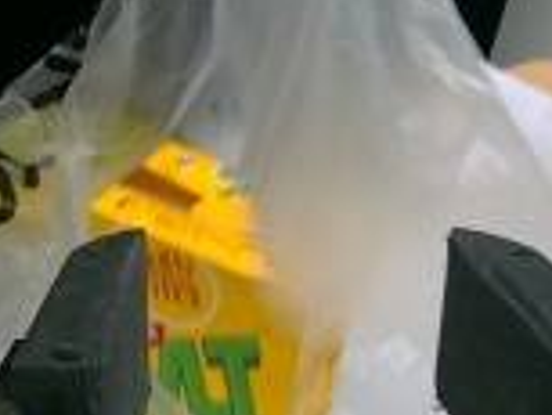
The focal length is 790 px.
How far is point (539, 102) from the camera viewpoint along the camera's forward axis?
1.697ft

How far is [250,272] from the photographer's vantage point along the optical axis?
186mm

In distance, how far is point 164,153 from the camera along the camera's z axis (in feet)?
0.723

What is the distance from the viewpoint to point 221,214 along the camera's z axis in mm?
199

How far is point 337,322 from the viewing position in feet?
0.641

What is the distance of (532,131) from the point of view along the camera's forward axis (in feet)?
1.578

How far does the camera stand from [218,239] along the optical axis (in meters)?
0.192

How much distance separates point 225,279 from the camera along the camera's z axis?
0.190 metres

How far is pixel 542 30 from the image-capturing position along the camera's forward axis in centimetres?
162.9
